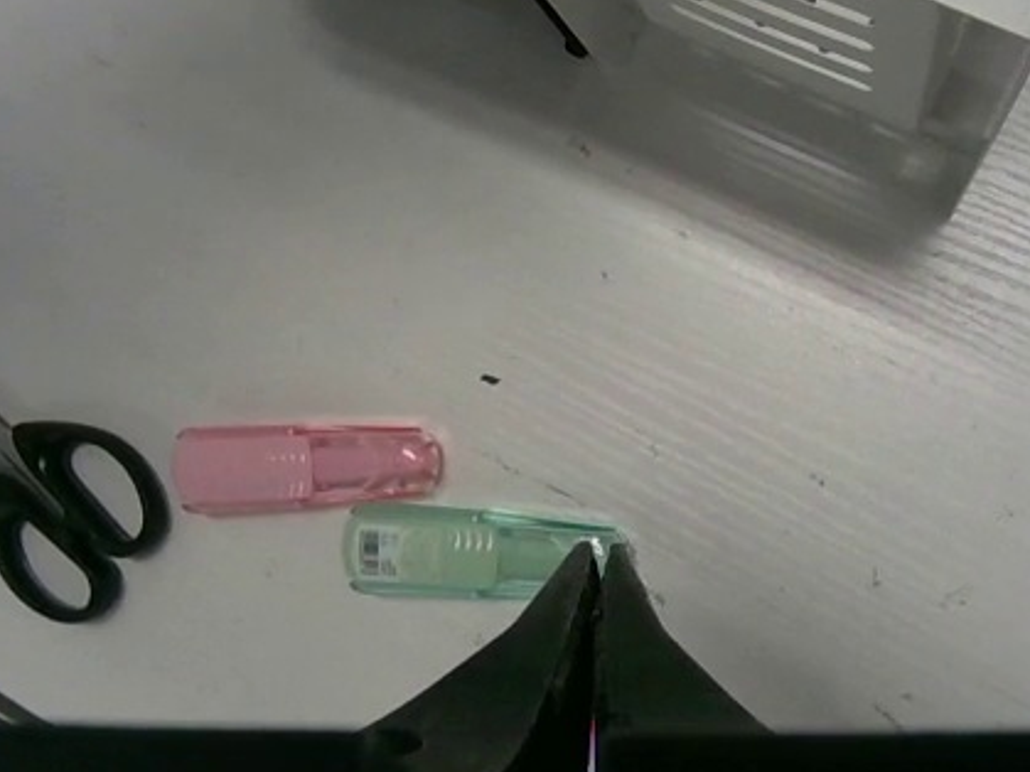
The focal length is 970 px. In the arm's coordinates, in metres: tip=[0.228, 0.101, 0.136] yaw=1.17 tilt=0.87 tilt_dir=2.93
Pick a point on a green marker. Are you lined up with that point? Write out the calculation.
Green marker: pixel (406, 549)
Going straight down, the gripper lands at: (712, 502)
Error right in the picture ≈ -0.087 m
Error up in the picture ≈ -0.015 m
Picture right, in the arm's axes = (cos(yaw), sin(yaw)) = (cos(1.17), sin(1.17)) = (0.390, 0.921)
Picture up, in the arm's axes = (-sin(yaw), cos(yaw)) = (-0.921, 0.390)
Move = error right × picture right + error up × picture up = -0.087 × (0.390, 0.921) + (-0.015) × (-0.921, 0.390) = (-0.020, -0.086) m
Target = tip + move = (0.228, 0.101) + (-0.020, -0.086) = (0.208, 0.015) m
Length of the move = √((-0.020)² + (-0.086)²) = 0.088 m
Lined up (within 0.02 m)? 0.088 ≥ 0.02, so no
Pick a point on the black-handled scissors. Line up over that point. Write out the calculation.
Black-handled scissors: pixel (30, 488)
Going straight down, the gripper lands at: (712, 502)
Error right in the picture ≈ -0.225 m
Error up in the picture ≈ -0.001 m
Picture right, in the arm's axes = (cos(yaw), sin(yaw)) = (cos(1.17), sin(1.17)) = (0.390, 0.921)
Picture up, in the arm's axes = (-sin(yaw), cos(yaw)) = (-0.921, 0.390)
Move = error right × picture right + error up × picture up = -0.225 × (0.390, 0.921) + (-0.001) × (-0.921, 0.390) = (-0.087, -0.208) m
Target = tip + move = (0.228, 0.101) + (-0.087, -0.208) = (0.141, -0.107) m
Length of the move = √((-0.087)² + (-0.208)²) = 0.225 m
Already lined up (within 0.02 m)? 0.225 ≥ 0.02, so no
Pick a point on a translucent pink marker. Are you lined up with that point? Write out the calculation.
Translucent pink marker: pixel (242, 468)
Going straight down, the gripper lands at: (712, 502)
Error right in the picture ≈ -0.145 m
Error up in the picture ≈ 0.007 m
Picture right, in the arm's axes = (cos(yaw), sin(yaw)) = (cos(1.17), sin(1.17)) = (0.390, 0.921)
Picture up, in the arm's axes = (-sin(yaw), cos(yaw)) = (-0.921, 0.390)
Move = error right × picture right + error up × picture up = -0.145 × (0.390, 0.921) + 0.007 × (-0.921, 0.390) = (-0.063, -0.131) m
Target = tip + move = (0.228, 0.101) + (-0.063, -0.131) = (0.165, -0.030) m
Length of the move = √((-0.063)² + (-0.131)²) = 0.145 m
Lined up (within 0.02 m)? 0.145 ≥ 0.02, so no
